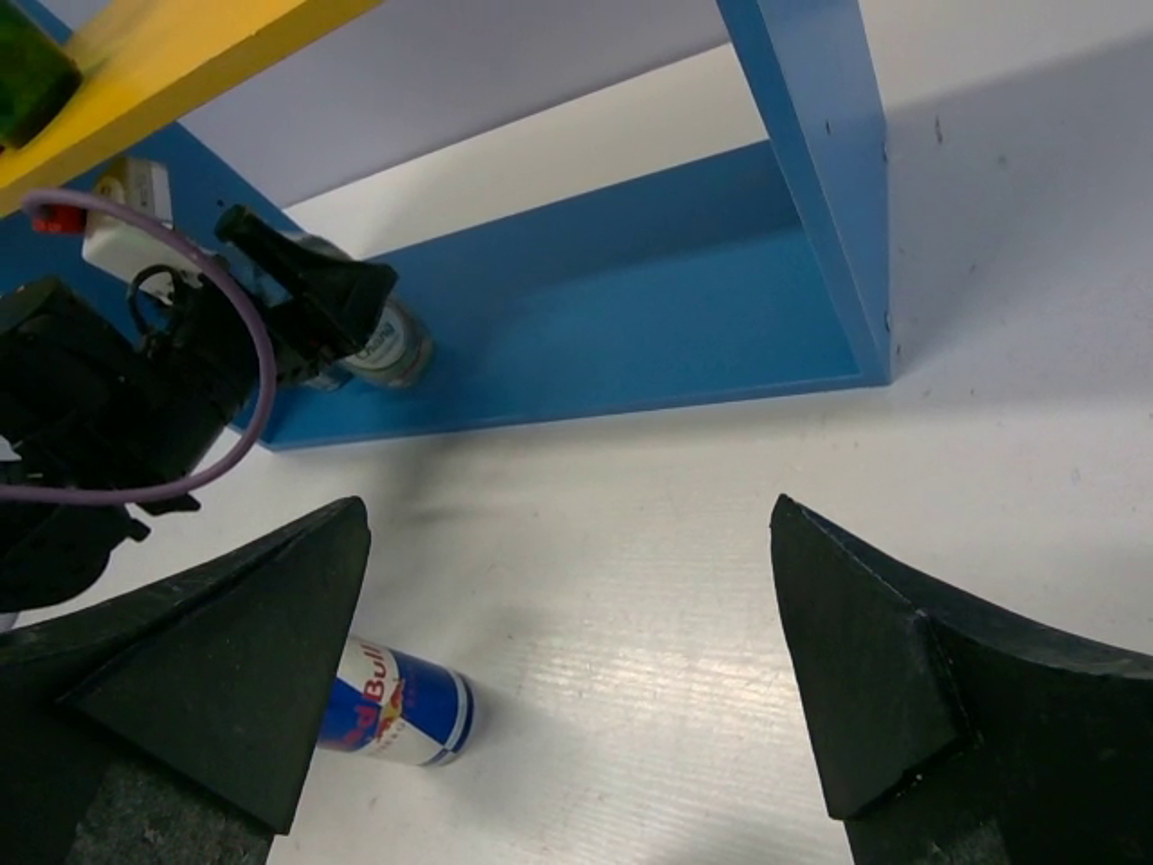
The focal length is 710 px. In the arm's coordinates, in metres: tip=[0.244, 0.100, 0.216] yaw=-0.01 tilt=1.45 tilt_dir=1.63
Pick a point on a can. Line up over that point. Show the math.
Can: pixel (399, 707)
Spot straight below the gripper: (830, 699)
Gap right in the image ≈ -0.193 m
Gap up in the image ≈ 0.005 m
Image right, in the arm's axes = (cos(yaw), sin(yaw)) = (cos(-0.01), sin(-0.01)) = (1.000, -0.010)
Image up, in the arm's axes = (-sin(yaw), cos(yaw)) = (0.010, 1.000)
Move = gap right × image right + gap up × image up = -0.193 × (1.000, -0.010) + 0.005 × (0.010, 1.000) = (-0.193, 0.007) m
Goal = tip + move = (0.244, 0.100) + (-0.193, 0.007) = (0.051, 0.107) m
Distance to move = √((-0.193)² + 0.007²) = 0.193 m
Lined up before the move (within 0.02 m)? 0.193 ≥ 0.02, so no
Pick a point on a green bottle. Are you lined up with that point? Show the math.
Green bottle: pixel (38, 72)
Spot straight below the gripper: (830, 699)
Gap right in the image ≈ -0.282 m
Gap up in the image ≈ 0.287 m
Image right, in the arm's axes = (cos(yaw), sin(yaw)) = (cos(-0.01), sin(-0.01)) = (1.000, -0.010)
Image up, in the arm's axes = (-sin(yaw), cos(yaw)) = (0.010, 1.000)
Move = gap right × image right + gap up × image up = -0.282 × (1.000, -0.010) + 0.287 × (0.010, 1.000) = (-0.279, 0.290) m
Goal = tip + move = (0.244, 0.100) + (-0.279, 0.290) = (-0.035, 0.390) m
Distance to move = √((-0.279)² + 0.290²) = 0.402 m
Lined up (within 0.02 m)? 0.402 ≥ 0.02, so no
